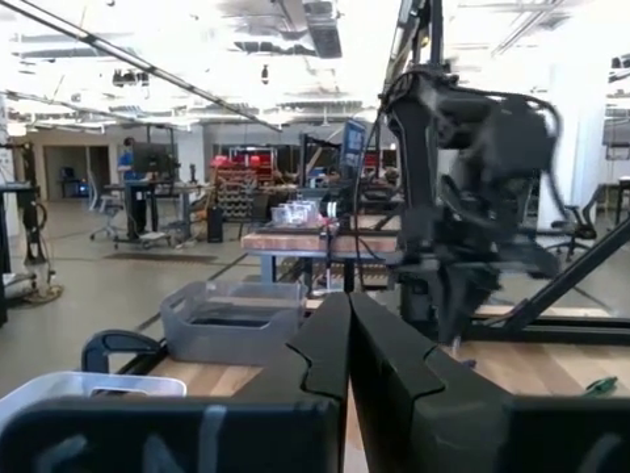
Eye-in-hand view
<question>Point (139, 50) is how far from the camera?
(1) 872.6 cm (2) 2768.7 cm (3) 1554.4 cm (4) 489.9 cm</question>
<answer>(4) 489.9 cm</answer>
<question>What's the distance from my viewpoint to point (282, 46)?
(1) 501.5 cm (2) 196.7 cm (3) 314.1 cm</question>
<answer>(1) 501.5 cm</answer>
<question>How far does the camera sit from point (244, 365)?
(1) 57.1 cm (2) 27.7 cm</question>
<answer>(1) 57.1 cm</answer>
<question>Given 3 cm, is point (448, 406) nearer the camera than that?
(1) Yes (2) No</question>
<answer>(2) No</answer>
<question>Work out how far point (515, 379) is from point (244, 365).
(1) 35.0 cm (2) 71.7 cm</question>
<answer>(1) 35.0 cm</answer>
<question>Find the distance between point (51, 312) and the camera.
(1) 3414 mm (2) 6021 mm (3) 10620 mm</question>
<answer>(1) 3414 mm</answer>
